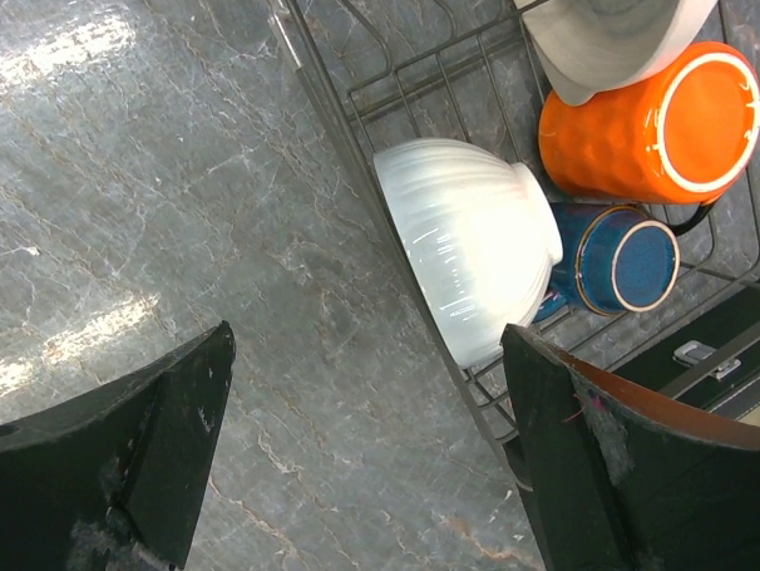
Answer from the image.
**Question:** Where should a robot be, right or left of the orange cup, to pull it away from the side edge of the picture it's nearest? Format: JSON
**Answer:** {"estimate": "left"}

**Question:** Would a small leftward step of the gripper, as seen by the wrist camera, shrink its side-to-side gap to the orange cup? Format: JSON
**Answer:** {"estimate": "no"}

